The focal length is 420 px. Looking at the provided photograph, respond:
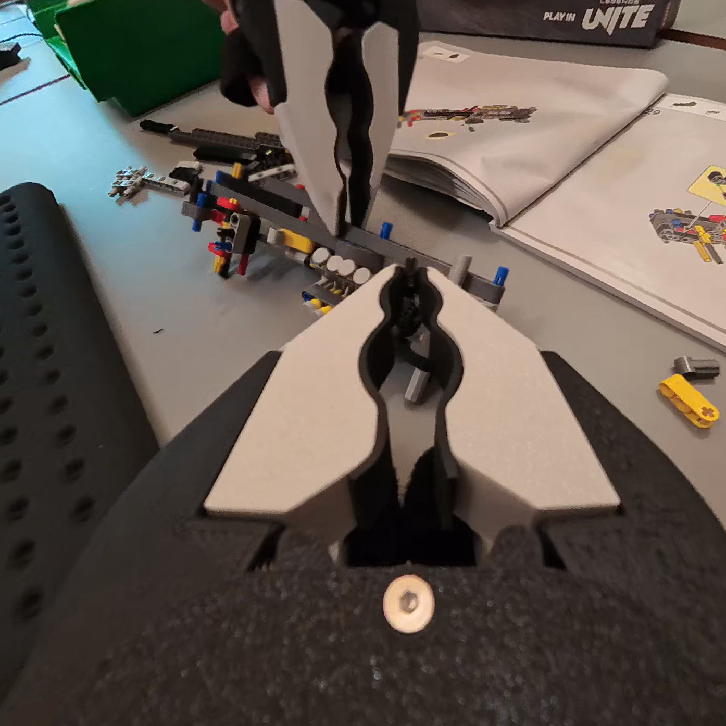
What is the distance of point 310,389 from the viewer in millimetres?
89

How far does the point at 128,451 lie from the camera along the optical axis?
0.700ft

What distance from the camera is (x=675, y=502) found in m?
0.06

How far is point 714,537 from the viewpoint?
0.188 ft

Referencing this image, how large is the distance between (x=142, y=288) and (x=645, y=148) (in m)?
0.35

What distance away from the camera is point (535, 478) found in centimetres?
6.7

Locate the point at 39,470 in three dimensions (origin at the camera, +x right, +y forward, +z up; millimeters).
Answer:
(-140, 213, -44)

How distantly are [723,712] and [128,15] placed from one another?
1.892ft

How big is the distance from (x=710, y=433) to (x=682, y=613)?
147 millimetres

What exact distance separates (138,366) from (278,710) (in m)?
0.25

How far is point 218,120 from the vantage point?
16.53 inches

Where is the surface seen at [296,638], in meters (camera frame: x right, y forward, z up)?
(-0.007, 0.052, -0.030)

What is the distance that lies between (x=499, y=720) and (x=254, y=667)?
2.6 cm

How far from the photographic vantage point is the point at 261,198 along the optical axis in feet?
0.74

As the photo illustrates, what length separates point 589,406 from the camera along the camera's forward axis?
3.05 inches

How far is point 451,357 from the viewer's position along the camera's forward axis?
0.316ft

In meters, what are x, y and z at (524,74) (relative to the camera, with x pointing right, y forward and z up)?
(0.141, 0.323, 0.253)
